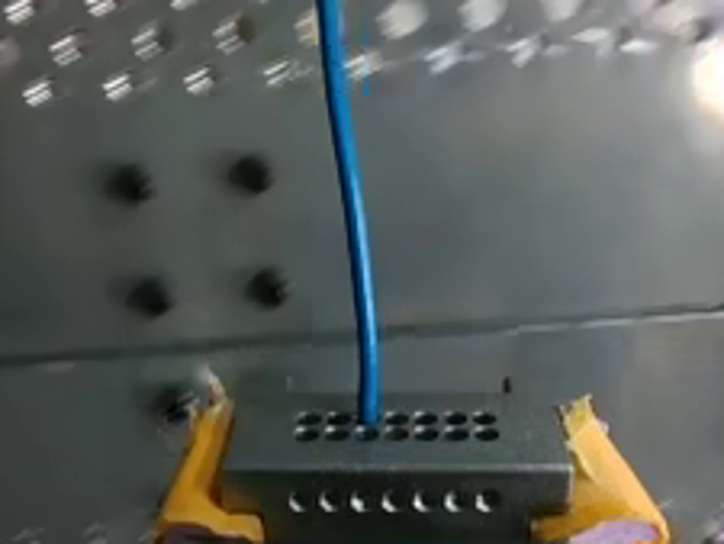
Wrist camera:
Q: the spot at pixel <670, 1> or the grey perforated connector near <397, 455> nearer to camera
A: The grey perforated connector near <397, 455>.
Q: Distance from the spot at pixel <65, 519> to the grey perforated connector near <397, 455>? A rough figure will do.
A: ~7 inches.
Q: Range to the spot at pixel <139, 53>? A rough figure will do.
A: ~9 inches.
